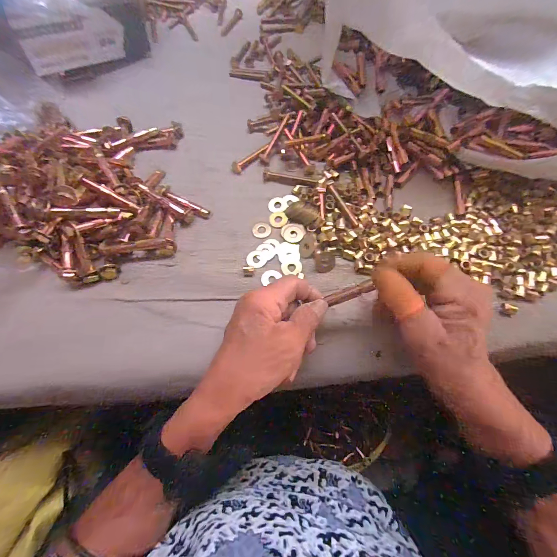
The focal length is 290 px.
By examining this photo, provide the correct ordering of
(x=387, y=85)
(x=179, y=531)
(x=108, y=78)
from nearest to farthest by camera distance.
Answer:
(x=179, y=531) → (x=387, y=85) → (x=108, y=78)

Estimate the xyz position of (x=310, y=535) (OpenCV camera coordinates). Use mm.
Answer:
(24, 191, 217)

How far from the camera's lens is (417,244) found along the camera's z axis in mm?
300

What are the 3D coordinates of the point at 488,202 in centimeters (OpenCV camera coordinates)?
(22.7, -8.2, 31.6)

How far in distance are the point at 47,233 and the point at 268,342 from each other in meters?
0.24

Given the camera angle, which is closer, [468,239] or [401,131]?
[468,239]

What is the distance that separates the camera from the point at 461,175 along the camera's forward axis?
0.33 meters

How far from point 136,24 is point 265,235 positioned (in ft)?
1.23

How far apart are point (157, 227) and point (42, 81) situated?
28.6 cm

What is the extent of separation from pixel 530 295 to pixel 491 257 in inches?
1.83

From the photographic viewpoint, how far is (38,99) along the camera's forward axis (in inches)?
14.87

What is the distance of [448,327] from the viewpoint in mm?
198

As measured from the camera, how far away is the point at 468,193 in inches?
12.71

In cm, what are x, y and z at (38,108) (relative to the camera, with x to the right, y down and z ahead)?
(-30.4, -21.5, 37.0)

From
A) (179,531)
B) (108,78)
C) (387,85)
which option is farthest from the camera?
(108,78)

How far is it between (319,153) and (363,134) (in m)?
0.06

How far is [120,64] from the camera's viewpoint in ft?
1.40

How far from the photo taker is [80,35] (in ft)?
1.24

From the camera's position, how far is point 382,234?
0.30 m

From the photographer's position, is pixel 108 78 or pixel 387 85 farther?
pixel 108 78

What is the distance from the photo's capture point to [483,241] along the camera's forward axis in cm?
29.7

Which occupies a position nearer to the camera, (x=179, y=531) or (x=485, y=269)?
(x=179, y=531)

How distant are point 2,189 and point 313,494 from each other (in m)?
0.42
